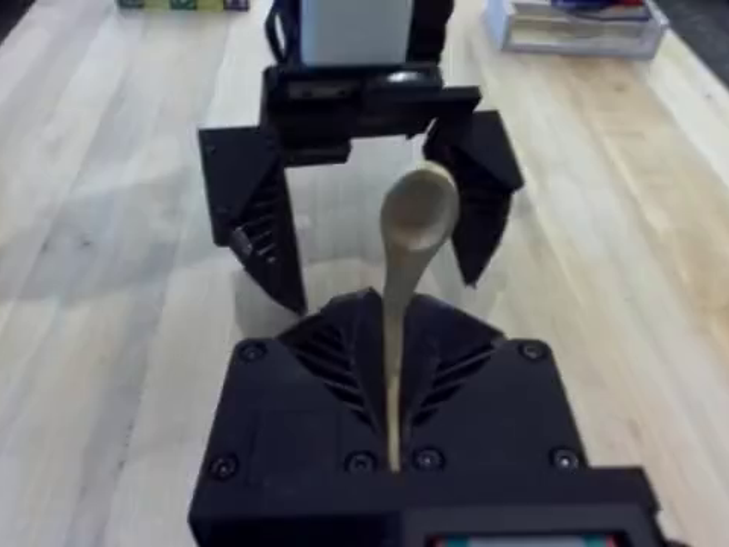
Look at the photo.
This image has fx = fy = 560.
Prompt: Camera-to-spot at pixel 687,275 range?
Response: 15.9 in

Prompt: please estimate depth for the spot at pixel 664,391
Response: 13.2 in

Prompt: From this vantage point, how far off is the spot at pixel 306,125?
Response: 12.6 in

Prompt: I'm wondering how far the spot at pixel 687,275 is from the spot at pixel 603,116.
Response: 8.4 in

